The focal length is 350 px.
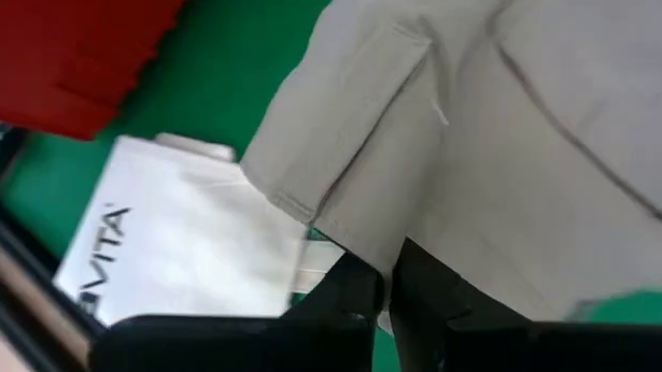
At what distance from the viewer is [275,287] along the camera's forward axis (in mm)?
262

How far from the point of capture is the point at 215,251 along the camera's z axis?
275mm

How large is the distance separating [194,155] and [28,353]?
0.749 ft

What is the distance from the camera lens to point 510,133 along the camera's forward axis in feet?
0.764

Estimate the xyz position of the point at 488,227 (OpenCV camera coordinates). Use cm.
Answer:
(10.5, 2.8, 23.1)

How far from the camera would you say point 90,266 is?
0.288 metres

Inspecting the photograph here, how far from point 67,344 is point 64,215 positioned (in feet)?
0.384

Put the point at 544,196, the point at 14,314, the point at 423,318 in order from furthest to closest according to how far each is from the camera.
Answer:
the point at 14,314 → the point at 544,196 → the point at 423,318

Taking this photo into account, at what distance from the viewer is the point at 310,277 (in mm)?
264

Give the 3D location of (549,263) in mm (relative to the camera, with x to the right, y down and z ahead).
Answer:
(139, 50, 217)

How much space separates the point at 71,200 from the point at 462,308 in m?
0.387

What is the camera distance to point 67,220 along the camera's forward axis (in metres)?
0.334

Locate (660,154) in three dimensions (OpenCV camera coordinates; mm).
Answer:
(201, -19, 206)

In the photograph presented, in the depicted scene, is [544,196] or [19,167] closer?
[544,196]

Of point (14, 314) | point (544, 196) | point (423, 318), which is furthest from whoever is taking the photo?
point (14, 314)

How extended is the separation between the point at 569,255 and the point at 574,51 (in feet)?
0.441

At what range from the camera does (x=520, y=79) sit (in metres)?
0.237

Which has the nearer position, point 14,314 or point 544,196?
point 544,196

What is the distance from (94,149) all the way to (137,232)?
0.111m

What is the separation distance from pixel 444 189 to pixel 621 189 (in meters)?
0.107

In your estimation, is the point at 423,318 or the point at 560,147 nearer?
the point at 423,318

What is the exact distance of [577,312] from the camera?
0.212 metres

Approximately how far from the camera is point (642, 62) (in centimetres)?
21.5
